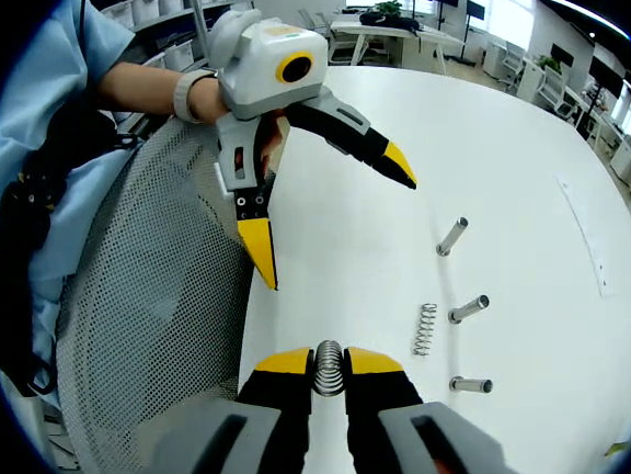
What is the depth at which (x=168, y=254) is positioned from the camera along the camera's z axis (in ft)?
0.680

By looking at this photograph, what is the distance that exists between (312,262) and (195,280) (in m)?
0.134

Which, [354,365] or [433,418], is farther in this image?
[354,365]

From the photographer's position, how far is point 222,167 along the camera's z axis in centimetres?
14.7

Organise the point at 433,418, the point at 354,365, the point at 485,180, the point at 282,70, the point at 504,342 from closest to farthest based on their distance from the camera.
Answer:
the point at 433,418, the point at 354,365, the point at 282,70, the point at 504,342, the point at 485,180

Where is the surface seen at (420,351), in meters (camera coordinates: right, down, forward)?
(0.100, 0.111, 0.188)

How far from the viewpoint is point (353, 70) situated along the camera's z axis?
0.549 meters

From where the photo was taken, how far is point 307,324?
0.711 ft

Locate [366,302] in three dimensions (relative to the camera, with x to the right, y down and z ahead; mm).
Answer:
(51, 66, 222)

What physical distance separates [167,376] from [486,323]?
33.4 centimetres

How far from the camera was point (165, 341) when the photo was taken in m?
0.173

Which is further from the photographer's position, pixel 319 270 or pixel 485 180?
pixel 485 180

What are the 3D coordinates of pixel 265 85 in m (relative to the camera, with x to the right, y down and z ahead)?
(-0.034, -0.100, 0.127)

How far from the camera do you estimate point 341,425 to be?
16.1 centimetres

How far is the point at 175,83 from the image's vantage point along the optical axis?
0.170m

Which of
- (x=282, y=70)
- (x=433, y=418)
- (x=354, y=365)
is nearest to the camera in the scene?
(x=433, y=418)

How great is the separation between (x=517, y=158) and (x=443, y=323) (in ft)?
1.280

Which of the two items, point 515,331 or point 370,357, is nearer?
point 370,357

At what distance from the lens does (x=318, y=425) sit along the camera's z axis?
0.163 meters

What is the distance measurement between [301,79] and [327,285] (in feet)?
0.629

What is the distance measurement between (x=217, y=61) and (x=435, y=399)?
33.2 centimetres

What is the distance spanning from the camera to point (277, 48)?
0.337 ft

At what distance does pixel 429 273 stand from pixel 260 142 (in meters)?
0.212
